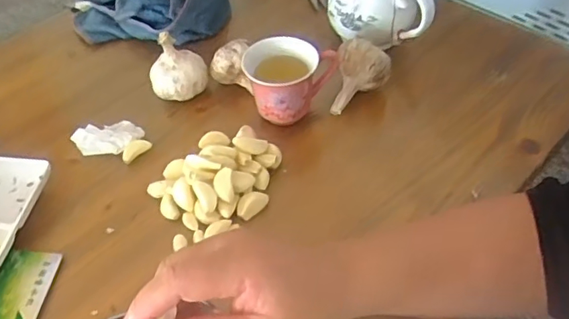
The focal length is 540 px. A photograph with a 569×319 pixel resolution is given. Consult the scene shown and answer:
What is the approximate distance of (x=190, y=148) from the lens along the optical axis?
1.763ft

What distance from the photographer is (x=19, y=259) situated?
1.537 feet

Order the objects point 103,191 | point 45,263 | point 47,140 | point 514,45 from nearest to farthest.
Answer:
1. point 45,263
2. point 103,191
3. point 47,140
4. point 514,45

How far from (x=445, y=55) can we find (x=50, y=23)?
50.7 centimetres

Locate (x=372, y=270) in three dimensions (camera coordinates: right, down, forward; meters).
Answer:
(0.060, 0.075, 0.364)

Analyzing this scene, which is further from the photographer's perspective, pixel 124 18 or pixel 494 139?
pixel 124 18

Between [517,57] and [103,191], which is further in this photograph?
[517,57]

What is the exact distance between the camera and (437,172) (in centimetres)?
50.7

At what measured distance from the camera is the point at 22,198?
0.513 metres

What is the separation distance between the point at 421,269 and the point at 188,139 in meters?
0.282

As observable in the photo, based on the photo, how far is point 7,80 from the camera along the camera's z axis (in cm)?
65.3

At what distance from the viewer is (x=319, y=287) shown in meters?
0.339

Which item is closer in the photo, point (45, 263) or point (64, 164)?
point (45, 263)

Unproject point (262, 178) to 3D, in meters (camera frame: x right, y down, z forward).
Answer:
(-0.020, 0.018, 0.499)

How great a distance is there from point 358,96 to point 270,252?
0.281 meters

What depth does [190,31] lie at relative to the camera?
65.2 cm

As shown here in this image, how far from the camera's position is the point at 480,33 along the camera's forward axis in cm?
64.5

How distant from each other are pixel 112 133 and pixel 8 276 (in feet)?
0.536

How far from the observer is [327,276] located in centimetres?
34.8

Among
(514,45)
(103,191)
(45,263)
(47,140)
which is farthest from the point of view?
(514,45)

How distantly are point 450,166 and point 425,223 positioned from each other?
0.130 m

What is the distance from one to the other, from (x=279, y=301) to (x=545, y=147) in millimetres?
344

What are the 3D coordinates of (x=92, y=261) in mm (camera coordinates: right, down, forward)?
(-165, 87, 464)
